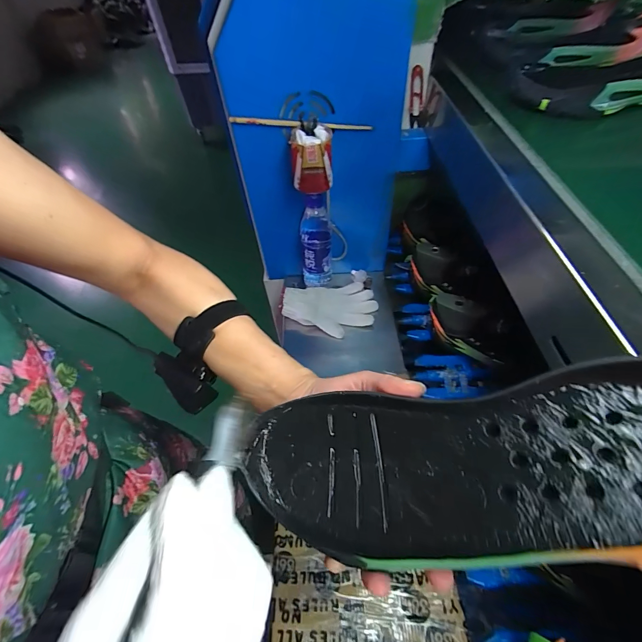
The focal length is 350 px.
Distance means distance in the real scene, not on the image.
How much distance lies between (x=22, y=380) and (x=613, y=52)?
777 mm

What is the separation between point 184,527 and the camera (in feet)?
0.567

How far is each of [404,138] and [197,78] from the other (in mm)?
2405

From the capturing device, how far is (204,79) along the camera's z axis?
2324mm

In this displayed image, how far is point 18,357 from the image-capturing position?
0.177 metres

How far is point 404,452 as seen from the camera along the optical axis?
8.93 inches

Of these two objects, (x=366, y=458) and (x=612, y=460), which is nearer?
(x=612, y=460)

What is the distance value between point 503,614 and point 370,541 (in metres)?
0.582

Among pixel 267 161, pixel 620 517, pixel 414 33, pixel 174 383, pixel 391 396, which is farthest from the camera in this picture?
pixel 267 161

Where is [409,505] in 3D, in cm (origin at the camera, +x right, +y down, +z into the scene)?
(5.4, 11.4, 21.2)

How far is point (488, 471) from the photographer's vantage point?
19.3 cm

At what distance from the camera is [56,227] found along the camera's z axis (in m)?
0.235

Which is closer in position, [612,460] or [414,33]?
[612,460]

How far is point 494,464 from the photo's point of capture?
0.192 meters

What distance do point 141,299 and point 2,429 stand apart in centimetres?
20.4

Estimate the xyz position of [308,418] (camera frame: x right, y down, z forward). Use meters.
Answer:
(-0.010, 0.075, 0.266)

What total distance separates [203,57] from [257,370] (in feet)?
8.789

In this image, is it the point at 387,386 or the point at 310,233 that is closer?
the point at 387,386

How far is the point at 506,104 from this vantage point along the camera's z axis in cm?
45.6

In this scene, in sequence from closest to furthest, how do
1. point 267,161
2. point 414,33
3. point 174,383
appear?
1. point 174,383
2. point 414,33
3. point 267,161

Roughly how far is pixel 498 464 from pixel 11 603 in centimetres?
25.6

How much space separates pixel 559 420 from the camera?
183 mm

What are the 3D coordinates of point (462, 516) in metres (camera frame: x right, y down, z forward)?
(0.079, 0.108, 0.192)
